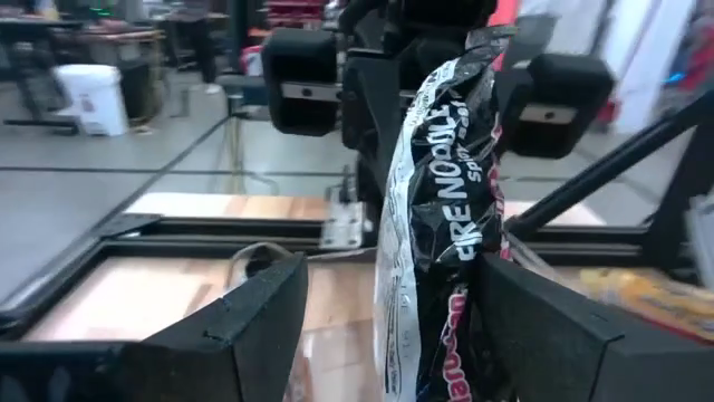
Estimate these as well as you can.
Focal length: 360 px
Is it the surface at 220,271 or the surface at 219,382 that's farther from the camera?
The surface at 220,271

I need to know which is nearer the camera, the surface at 577,308 or the surface at 569,49.
The surface at 577,308

The surface at 134,17 to the surface at 87,266, how far?
About 479.9 cm

With the surface at 51,307 as zero, what's the depth of the surface at 134,17?
About 368.2 cm

Estimate depth: the surface at 87,266.
About 43.1 cm

